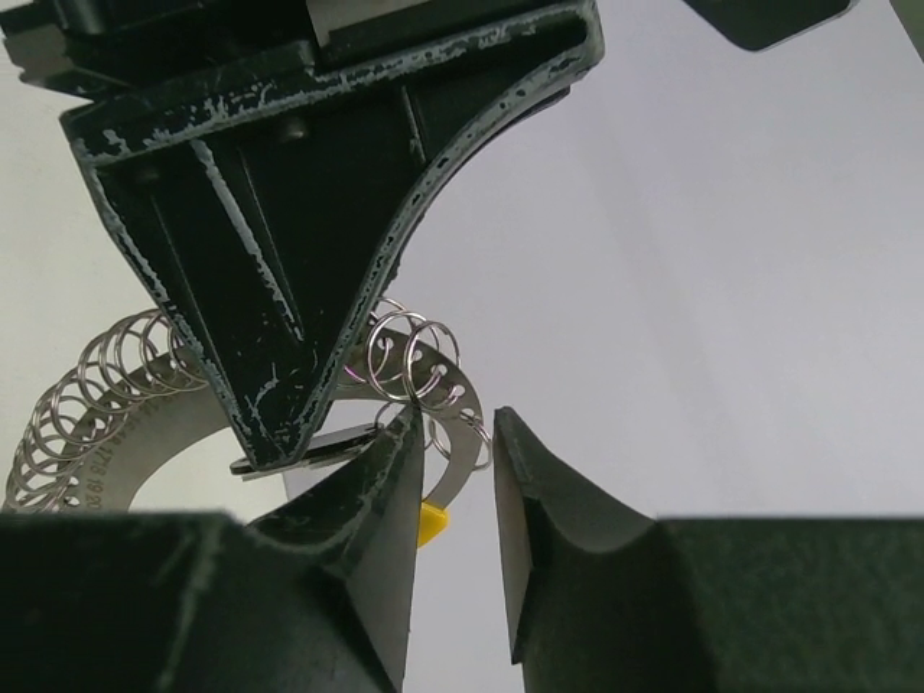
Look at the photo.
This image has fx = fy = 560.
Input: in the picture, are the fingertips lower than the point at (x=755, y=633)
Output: no
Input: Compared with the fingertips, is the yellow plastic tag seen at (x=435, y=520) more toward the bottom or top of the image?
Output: bottom
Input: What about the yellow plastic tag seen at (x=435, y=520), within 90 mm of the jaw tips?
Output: yes
